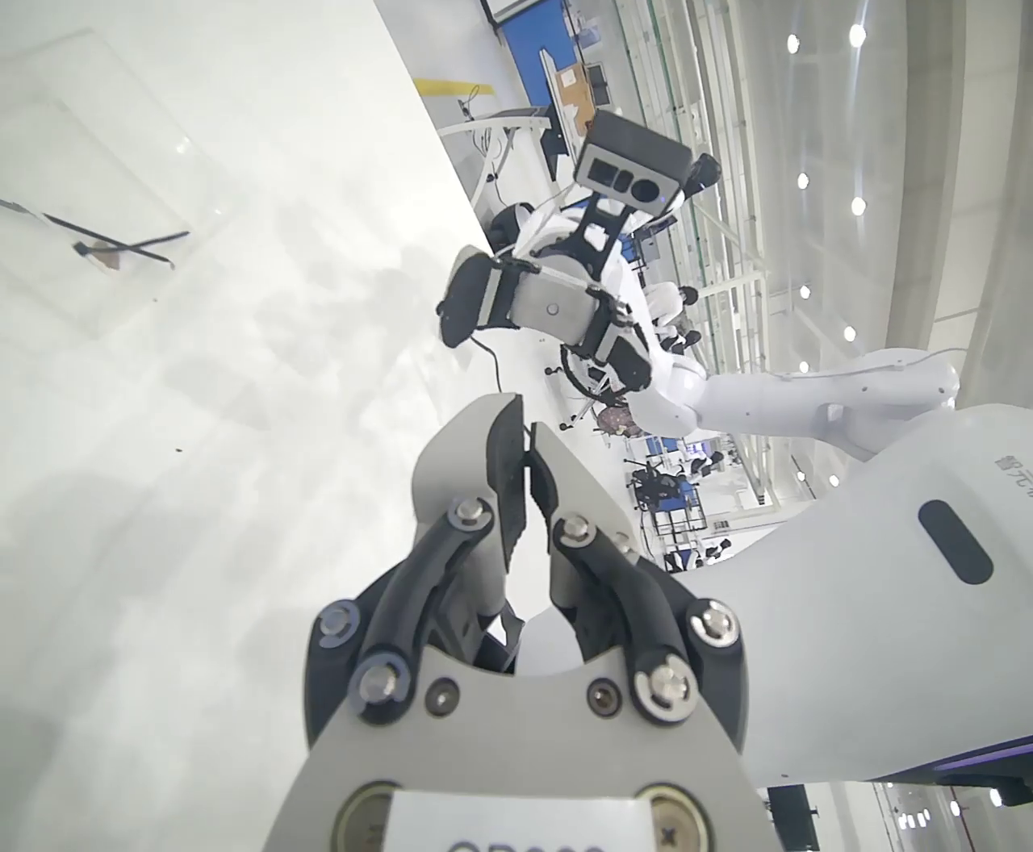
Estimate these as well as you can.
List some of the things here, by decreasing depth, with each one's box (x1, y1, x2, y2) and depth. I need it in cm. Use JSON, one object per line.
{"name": "blue partition panel", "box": [500, 0, 577, 106], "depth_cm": 418.4}
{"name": "black office chair", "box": [486, 203, 534, 253], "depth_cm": 241.0}
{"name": "white desk", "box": [438, 107, 551, 207], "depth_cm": 208.8}
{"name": "cardboard box", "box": [556, 62, 596, 138], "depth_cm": 200.1}
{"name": "white desk", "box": [0, 0, 493, 852], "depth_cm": 19.6}

